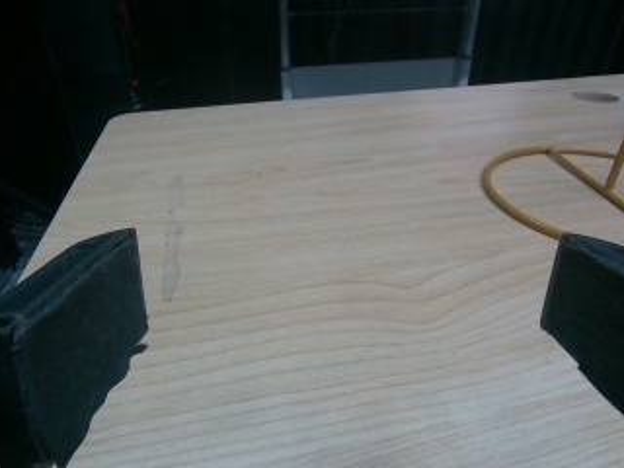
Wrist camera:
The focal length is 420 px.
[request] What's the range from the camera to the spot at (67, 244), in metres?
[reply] 0.255 m
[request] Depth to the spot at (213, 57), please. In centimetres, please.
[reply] 156.0 cm
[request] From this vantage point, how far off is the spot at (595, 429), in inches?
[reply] 5.8 in
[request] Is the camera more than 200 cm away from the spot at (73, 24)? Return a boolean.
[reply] false
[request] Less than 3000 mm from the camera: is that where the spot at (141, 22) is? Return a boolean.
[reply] true
